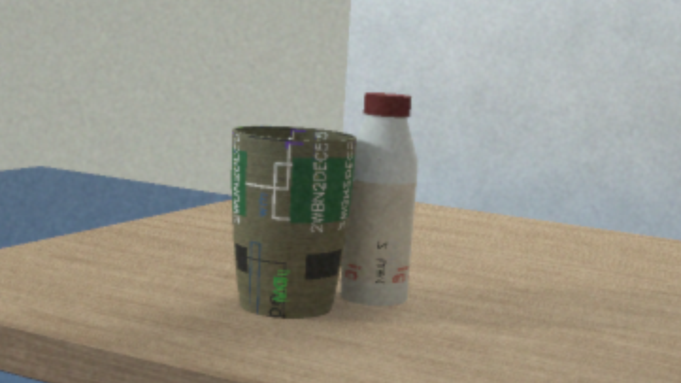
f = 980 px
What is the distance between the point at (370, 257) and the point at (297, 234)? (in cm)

6.9 cm

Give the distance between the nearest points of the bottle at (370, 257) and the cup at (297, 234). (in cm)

0.6 cm

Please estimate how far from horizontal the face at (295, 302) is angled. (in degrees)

81 degrees

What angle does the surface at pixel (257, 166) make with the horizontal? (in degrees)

89 degrees

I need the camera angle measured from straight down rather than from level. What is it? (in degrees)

81 degrees

